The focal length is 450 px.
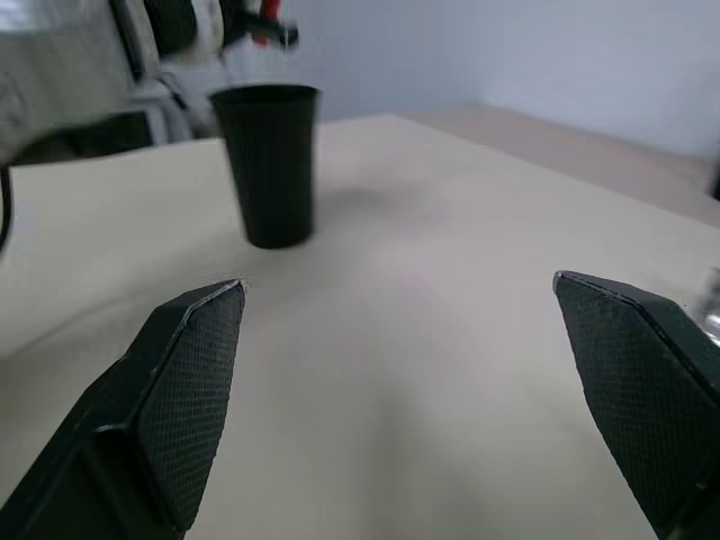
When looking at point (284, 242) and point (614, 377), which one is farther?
point (284, 242)

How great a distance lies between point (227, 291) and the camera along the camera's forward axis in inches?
3.57

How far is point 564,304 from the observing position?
0.098 metres

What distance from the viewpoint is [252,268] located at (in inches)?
13.26

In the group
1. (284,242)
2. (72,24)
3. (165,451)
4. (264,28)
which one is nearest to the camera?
(165,451)

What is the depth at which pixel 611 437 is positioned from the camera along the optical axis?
0.259 ft

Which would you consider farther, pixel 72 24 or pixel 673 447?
pixel 72 24

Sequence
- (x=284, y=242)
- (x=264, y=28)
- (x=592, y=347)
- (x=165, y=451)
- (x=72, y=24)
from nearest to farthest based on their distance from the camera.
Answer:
(x=165, y=451) < (x=592, y=347) < (x=72, y=24) < (x=264, y=28) < (x=284, y=242)

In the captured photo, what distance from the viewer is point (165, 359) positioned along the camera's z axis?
0.209 ft

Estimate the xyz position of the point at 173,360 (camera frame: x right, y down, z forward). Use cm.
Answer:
(-2.6, 1.3, 6.5)

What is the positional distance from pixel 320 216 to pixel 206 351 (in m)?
0.337

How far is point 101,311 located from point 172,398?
0.267 metres

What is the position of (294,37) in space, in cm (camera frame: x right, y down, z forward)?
(-3.8, -14.7, 27.9)

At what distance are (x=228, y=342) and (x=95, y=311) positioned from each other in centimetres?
24.9

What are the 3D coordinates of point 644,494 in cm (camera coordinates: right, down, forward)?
(4.6, 3.6, 7.0)

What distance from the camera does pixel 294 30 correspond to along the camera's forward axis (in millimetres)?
277

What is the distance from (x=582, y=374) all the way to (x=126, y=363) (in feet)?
0.277

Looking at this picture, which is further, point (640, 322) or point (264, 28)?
point (264, 28)

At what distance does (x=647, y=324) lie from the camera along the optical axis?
69 mm

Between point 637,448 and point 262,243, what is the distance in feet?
1.023

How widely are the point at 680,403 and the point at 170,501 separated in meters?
0.074

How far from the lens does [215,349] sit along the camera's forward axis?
82mm

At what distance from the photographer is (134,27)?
202mm
